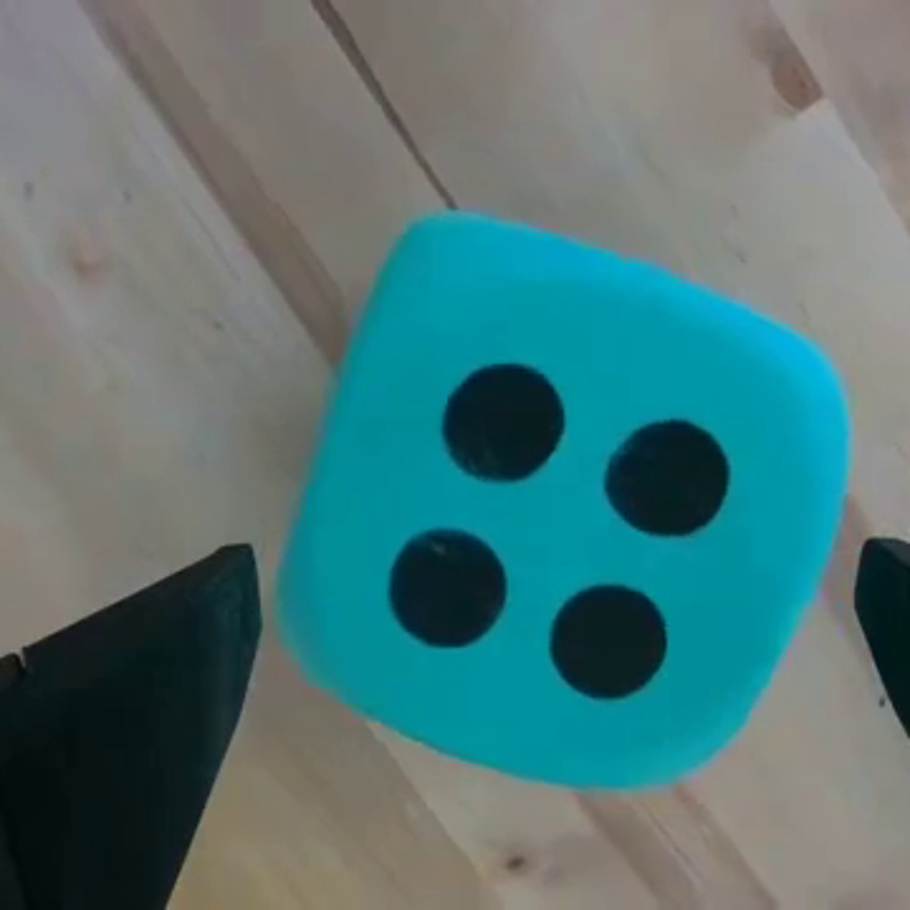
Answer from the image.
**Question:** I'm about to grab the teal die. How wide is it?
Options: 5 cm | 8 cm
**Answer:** 8 cm

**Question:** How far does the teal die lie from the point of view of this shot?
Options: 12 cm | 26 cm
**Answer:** 12 cm

